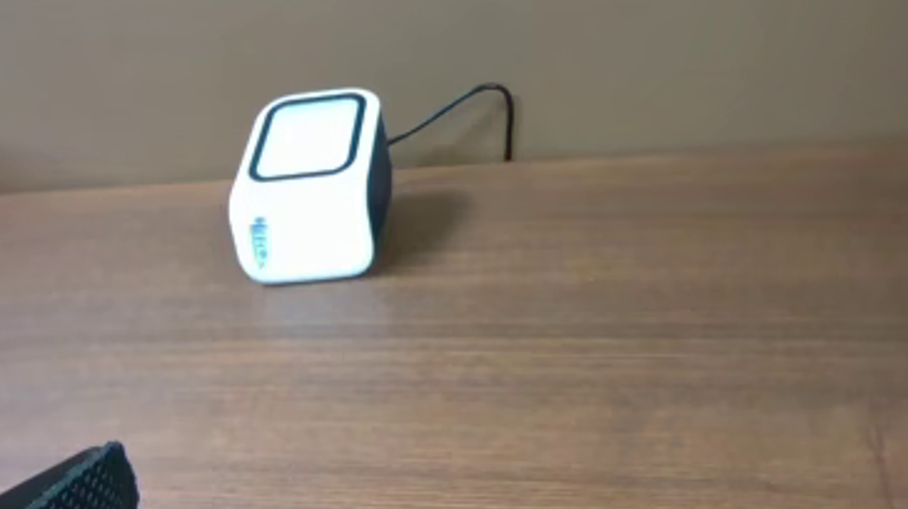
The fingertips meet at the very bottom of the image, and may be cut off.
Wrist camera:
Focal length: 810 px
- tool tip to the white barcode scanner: 422mm
